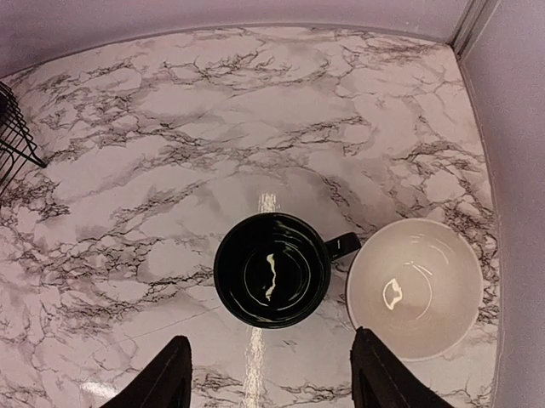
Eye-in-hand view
Tell me the x, y, z offset in cm from the gripper's fingertips to the mug, along camera axes x right, y down, z forward. (0.8, 0.7, 20.1)
Suppose the camera sits at the origin with axes x right, y down, z forward. Where, in cm, is the handle? (6.4, 3.4, 22.9)
